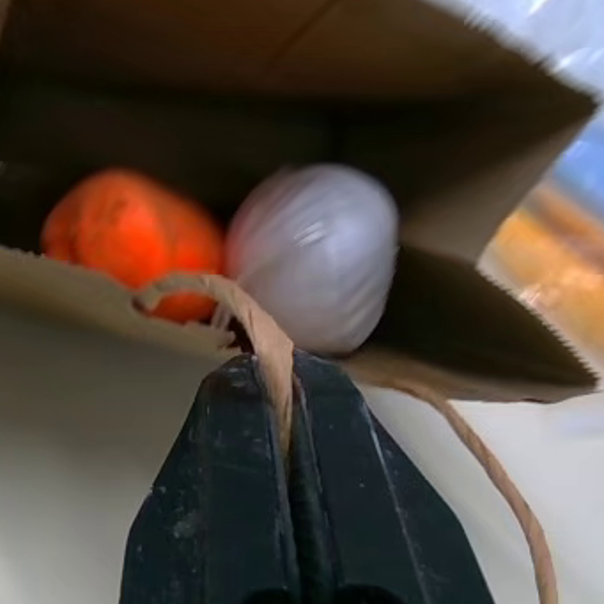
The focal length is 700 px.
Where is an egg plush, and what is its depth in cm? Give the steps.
Position in the image: (312, 236)
Edge pixels: (260, 185), (383, 308)
Apparent span = √((383 - 260)² + (308 - 185)²) = 174 px
Physical span ≈ 5.4 cm
Distance = focal length · physical span / apparent span = 700 · 5.4 / 174 = 21.7 cm
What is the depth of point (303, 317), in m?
0.20
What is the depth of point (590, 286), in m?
0.39
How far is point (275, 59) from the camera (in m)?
0.21
